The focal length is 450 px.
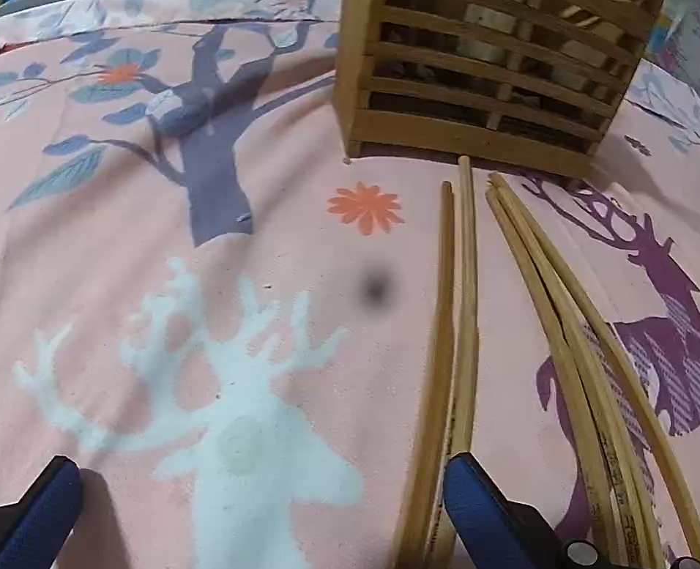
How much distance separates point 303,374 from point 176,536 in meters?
0.06

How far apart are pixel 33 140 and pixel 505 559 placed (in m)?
0.25

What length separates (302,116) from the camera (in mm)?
217

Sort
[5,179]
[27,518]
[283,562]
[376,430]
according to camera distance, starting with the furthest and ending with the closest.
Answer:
1. [5,179]
2. [376,430]
3. [283,562]
4. [27,518]

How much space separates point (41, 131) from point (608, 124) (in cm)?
29.6

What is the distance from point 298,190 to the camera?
180 mm

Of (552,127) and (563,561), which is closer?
(563,561)

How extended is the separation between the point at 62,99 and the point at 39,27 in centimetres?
16.7

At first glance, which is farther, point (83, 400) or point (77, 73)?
point (77, 73)

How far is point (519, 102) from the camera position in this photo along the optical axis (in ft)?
0.65

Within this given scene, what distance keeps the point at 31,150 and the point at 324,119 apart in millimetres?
147

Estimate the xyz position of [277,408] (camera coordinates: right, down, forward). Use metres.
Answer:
(-0.020, 0.035, 0.121)

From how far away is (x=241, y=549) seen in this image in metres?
0.10

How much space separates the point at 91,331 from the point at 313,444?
7.6 cm

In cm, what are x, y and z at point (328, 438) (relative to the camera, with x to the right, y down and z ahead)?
(-0.5, 4.2, 12.0)

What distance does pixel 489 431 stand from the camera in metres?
0.13

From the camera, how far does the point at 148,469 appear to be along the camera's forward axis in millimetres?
102

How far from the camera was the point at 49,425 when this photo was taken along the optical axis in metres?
0.10

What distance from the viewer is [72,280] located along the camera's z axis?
132 millimetres

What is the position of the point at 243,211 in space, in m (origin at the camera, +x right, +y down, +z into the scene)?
(-0.039, -0.028, 0.166)

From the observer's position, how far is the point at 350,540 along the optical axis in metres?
0.10

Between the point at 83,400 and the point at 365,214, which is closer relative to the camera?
the point at 83,400

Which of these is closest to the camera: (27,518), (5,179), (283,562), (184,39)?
(27,518)
